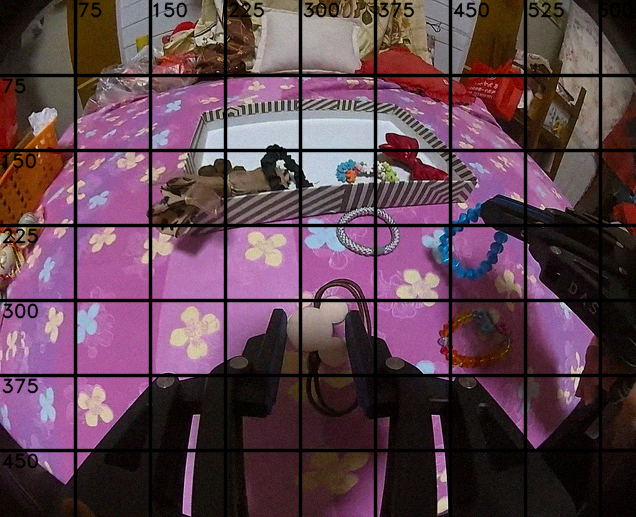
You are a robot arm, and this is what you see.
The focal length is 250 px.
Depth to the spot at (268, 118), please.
33.8 centimetres.

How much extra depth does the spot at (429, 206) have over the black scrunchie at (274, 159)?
3.6 centimetres.

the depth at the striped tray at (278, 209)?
21.0 centimetres.

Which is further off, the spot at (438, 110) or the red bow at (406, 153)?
The spot at (438, 110).

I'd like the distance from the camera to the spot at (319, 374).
15.3 centimetres.

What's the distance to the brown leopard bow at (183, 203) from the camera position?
16.4 centimetres.

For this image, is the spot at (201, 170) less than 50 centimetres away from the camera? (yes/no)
Yes.

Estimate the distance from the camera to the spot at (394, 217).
24.3 centimetres.

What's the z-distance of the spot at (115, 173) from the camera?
26.4 centimetres.

